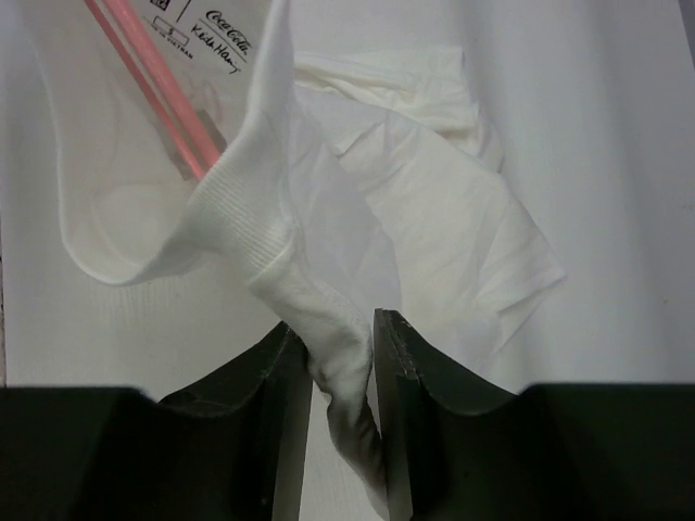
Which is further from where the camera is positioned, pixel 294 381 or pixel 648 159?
pixel 648 159

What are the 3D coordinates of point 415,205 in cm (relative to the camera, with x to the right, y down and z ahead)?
(6.6, -4.9, 39.4)

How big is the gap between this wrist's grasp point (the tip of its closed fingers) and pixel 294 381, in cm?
5.3

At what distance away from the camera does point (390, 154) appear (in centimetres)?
40.8

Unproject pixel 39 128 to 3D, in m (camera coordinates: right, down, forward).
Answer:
(-0.275, -0.118, 0.382)

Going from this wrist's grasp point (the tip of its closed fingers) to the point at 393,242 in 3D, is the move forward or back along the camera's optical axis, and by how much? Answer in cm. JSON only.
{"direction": "forward", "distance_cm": 23.4}

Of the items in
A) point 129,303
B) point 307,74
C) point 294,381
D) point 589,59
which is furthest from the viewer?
point 589,59

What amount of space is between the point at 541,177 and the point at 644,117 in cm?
13.8

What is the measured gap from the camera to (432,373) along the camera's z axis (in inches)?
3.40

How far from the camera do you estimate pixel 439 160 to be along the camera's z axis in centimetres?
38.7

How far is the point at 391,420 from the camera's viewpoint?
96 millimetres

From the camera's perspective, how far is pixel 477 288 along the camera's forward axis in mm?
377

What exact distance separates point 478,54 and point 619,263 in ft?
0.827

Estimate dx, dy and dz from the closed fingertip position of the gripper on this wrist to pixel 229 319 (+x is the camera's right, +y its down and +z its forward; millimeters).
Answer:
(-100, 33, 227)

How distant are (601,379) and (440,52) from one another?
35.5 cm

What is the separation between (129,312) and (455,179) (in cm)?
30.7

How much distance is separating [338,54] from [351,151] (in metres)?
0.102

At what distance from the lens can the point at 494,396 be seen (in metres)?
0.072

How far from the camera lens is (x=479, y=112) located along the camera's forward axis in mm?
412

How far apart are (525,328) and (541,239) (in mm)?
85

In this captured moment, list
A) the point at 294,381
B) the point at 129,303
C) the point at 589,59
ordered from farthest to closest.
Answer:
the point at 589,59 > the point at 129,303 > the point at 294,381

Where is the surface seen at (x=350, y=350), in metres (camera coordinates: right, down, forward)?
(0.002, 0.024, 0.114)

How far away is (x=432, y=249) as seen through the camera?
38.4cm

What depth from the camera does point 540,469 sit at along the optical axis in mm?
31

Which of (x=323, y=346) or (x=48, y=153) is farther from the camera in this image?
(x=48, y=153)

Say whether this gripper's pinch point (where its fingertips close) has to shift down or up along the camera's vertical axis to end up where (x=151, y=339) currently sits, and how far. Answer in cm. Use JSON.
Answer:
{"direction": "down", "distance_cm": 4.9}
